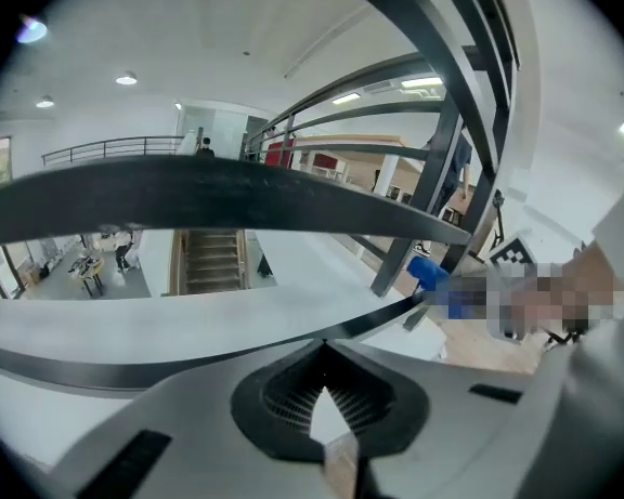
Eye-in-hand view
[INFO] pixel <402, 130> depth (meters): 3.88
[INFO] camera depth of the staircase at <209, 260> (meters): 3.44
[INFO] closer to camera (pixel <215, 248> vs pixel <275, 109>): pixel <215, 248>
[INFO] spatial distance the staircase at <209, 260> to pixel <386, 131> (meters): 6.28
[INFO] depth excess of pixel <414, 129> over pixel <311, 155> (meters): 1.74
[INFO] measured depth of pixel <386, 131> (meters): 4.35
